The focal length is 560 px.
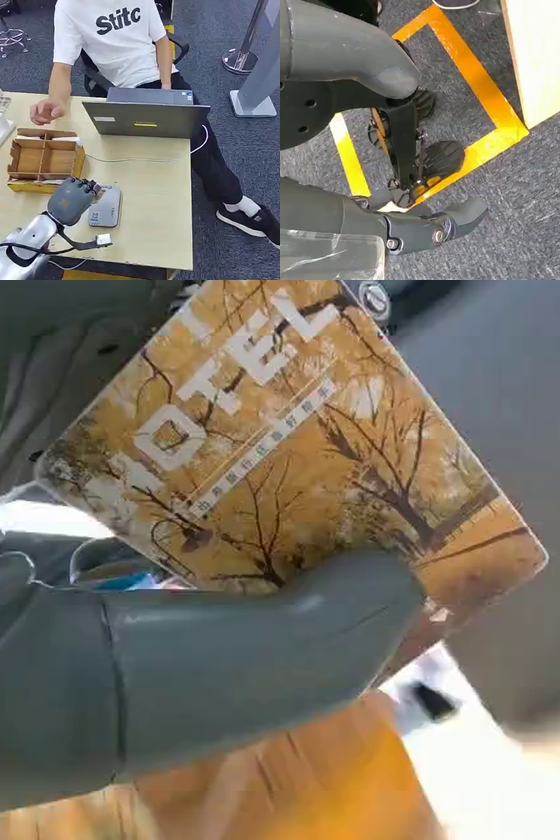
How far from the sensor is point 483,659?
329 millimetres

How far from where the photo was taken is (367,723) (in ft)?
0.875

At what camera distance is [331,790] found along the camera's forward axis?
21.5cm

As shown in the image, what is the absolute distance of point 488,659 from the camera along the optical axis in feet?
1.075

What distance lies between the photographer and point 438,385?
31.6 cm

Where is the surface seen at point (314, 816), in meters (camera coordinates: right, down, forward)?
(0.013, 0.093, 0.201)

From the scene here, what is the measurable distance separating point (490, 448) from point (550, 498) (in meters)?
0.045

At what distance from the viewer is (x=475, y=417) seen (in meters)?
0.310

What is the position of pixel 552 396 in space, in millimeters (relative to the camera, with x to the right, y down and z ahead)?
(153, -92, 293)

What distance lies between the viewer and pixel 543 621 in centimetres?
31.2

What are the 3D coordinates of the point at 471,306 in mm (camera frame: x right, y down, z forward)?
(108, -144, 304)

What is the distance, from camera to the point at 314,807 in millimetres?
203

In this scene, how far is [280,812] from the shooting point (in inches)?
7.45
